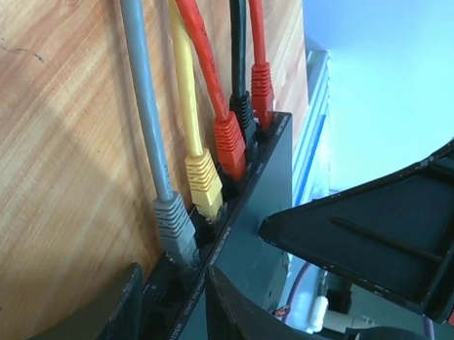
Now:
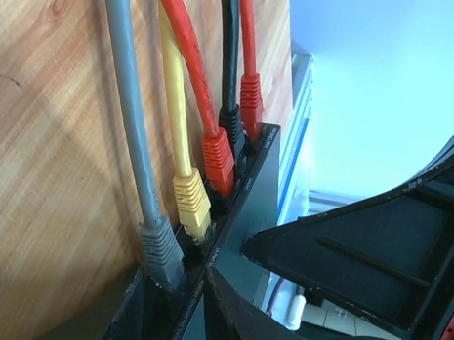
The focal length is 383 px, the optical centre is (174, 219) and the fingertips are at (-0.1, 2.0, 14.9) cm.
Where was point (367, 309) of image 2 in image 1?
[380, 285]
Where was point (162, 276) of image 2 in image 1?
[175, 249]
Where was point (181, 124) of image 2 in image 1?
[191, 104]
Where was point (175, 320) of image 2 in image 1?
[187, 292]
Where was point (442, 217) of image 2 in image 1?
out of view
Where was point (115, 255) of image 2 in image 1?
[127, 235]
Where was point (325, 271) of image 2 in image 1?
[339, 250]
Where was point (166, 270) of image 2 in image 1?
[179, 243]
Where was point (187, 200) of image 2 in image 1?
[199, 179]
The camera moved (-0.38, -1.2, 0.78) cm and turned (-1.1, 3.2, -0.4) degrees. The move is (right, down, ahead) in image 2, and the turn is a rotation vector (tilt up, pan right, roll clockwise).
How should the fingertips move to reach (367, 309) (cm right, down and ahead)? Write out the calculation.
Match in image 1: (380, 285)
Lens distortion: small
Without the rotation = (380, 285) rotated by (1.1, -3.2, 0.4) degrees = (352, 277)
Disparity in y = 277 - 309 = -32 px
Pixels from centre = 277 - 219 = 58 px
Depth = (focal length * move down - pixels from centre * move ahead) / disparity = (383 * (-1.2) - 58 * 0.78) / (-32) = (-459.6 - 45.24) / (-32) = -504.84 / (-32) = 15.8 cm
Right of the camera: about 8.1 cm
Down from the camera: about 3.8 cm
Offset = (right, down, depth) - fingertips = (8.1, 3.8, 15.8) - (-0.1, 2.0, 14.9) = (8.2, 1.8, 0.9) cm
Would the fingertips close on that exact spot? no
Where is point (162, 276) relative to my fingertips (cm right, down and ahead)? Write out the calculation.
Match in image 1: (175, 249)
Lens distortion: small
Without the rotation = (175, 249) rotated by (1.1, -3.2, 0.4) degrees = (153, 242)
Disparity in y = 242 - 276 = -34 px
Pixels from centre = 242 - 219 = 23 px
Depth = (focal length * move down - pixels from centre * move ahead) / disparity = (383 * (-1.2) - 23 * 0.78) / (-34) = (-459.6 - 17.94) / (-34) = -477.54 / (-34) = 14.0 cm
Right of the camera = (x - centre x) * depth / focal length = (162 - 174) * 14.0 / 383 = -0.4 cm
Down from the camera = (y - centre y) * depth / focal length = (276 - 219) * 14.0 / 383 = 2.1 cm
Offset = (right, down, depth) - fingertips = (-0.4, 2.1, 14.0) - (-0.1, 2.0, 14.9) = (-0.3, 0.1, -0.9) cm
Would the fingertips close on that exact spot? yes
